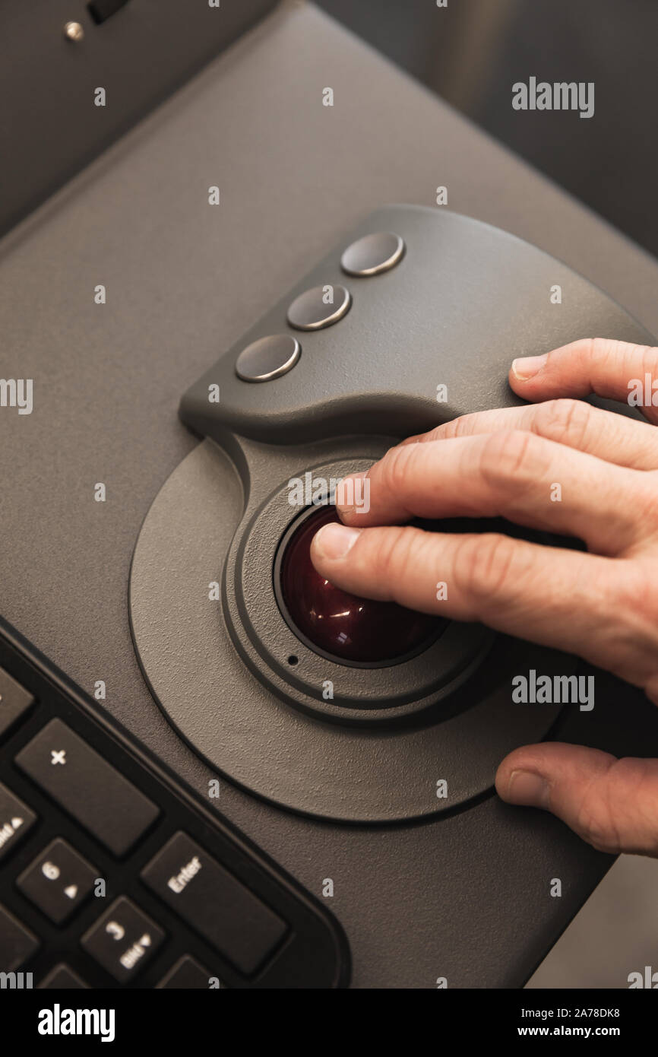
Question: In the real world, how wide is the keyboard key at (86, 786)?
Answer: 1.4 centimeters.

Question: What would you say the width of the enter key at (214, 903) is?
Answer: 1.5 centimeters.

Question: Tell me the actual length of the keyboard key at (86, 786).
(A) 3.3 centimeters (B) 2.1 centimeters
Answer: (A)

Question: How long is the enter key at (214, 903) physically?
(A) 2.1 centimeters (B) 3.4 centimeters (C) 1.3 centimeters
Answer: (B)

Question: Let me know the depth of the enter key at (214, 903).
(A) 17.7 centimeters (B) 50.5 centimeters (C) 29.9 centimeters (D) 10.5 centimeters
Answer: (C)

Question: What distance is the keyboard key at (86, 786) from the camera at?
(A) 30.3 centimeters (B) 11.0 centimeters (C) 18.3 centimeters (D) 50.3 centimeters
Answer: (A)

